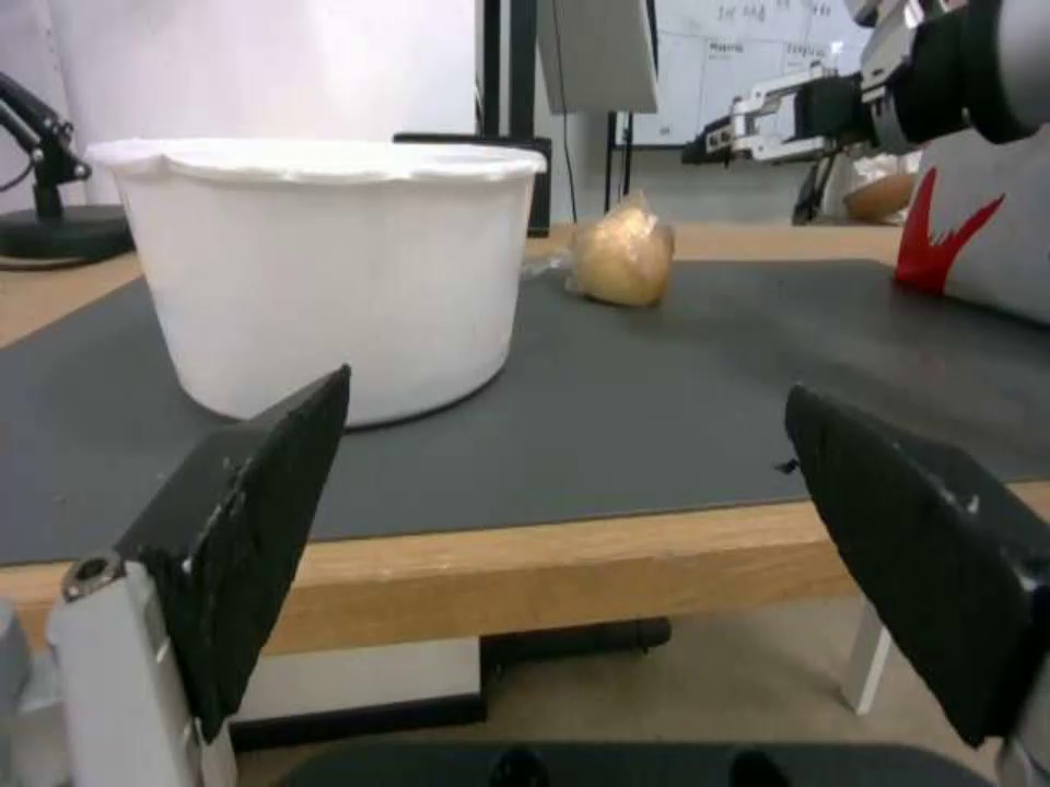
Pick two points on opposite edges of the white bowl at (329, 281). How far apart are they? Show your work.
Physical size ≈ 17.7 cm
Edge pixels: (146, 276), (517, 288)
Size in the image = √((517 - 146)² + (288 - 276)²) = 371 px
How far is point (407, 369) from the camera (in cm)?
24.9
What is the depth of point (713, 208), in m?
2.979
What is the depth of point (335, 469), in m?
0.230
